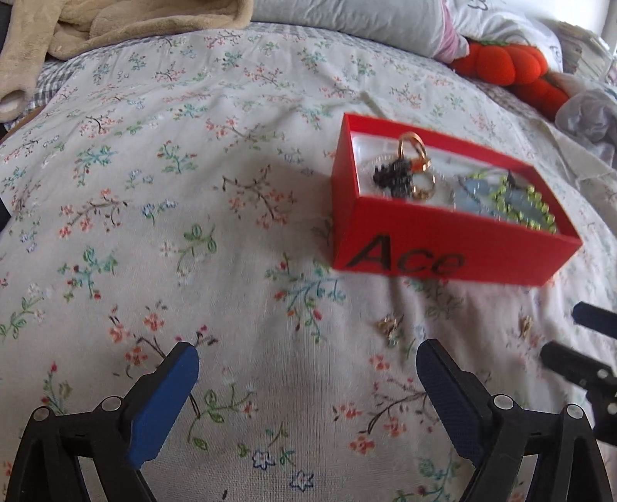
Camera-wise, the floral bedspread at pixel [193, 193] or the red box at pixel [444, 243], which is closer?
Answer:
The red box.
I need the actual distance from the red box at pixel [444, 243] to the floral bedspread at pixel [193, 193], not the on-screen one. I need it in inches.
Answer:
Roughly 6.2 in.
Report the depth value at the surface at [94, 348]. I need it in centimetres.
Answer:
Roughly 10.6 cm.
